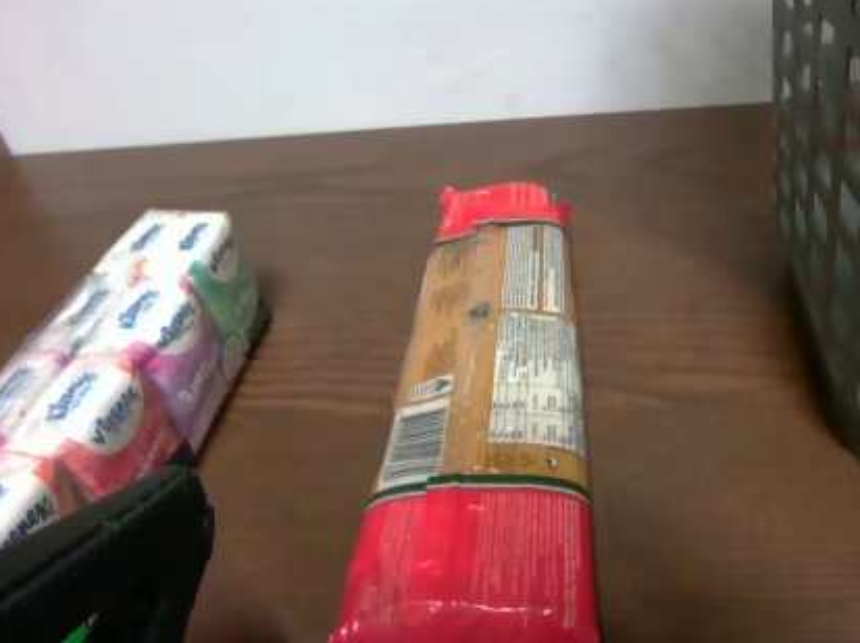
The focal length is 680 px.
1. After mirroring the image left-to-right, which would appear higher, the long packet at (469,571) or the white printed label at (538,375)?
The white printed label
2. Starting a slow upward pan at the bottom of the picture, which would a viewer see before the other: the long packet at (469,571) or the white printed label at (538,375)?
The long packet
